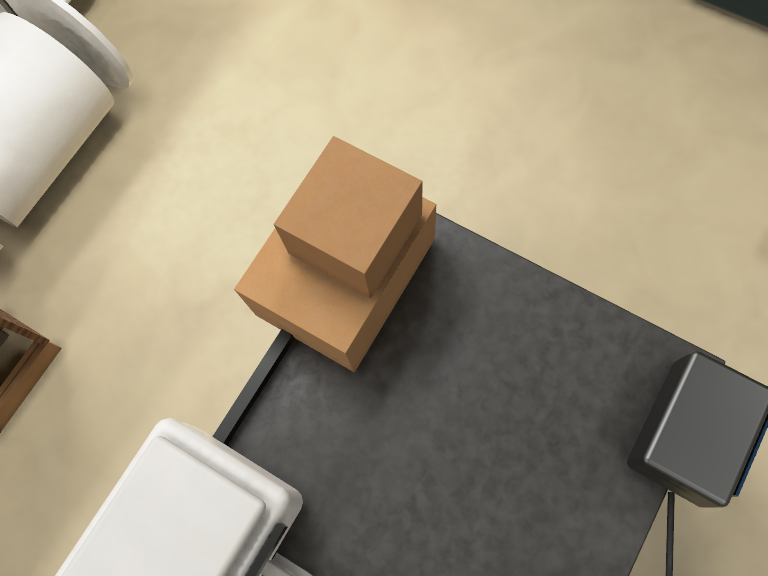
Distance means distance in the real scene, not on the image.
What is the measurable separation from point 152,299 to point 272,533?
1713mm

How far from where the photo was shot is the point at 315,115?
3450 mm

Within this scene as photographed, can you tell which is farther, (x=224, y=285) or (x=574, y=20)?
(x=574, y=20)

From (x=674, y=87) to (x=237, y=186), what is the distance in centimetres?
220.2

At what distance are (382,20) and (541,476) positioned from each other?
2.546 m

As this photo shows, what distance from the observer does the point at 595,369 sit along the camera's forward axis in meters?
2.144

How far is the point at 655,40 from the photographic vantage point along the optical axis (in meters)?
3.486

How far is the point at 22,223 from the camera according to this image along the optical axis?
10.980ft

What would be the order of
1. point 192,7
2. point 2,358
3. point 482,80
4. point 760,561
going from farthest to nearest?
1. point 192,7
2. point 482,80
3. point 2,358
4. point 760,561

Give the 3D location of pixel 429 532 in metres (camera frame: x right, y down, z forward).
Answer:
(0.134, 0.718, 2.022)

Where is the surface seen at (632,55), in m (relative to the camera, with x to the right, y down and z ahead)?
(1.250, -1.170, 3.465)

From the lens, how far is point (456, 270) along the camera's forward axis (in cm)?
226.6

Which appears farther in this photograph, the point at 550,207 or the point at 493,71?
the point at 493,71

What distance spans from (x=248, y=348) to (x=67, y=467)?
918 millimetres

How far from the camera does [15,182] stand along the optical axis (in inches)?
117.87

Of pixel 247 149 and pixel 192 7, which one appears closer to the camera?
pixel 247 149

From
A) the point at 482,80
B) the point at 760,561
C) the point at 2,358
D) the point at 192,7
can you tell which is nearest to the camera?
the point at 760,561

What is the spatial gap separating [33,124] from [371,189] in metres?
1.933

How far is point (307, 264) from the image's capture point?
1.999 meters

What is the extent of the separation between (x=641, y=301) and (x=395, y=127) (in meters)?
1.426

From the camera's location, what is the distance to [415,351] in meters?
2.190

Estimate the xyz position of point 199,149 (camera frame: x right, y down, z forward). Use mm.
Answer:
(-917, -688, 3424)

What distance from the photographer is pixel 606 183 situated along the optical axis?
3.258m
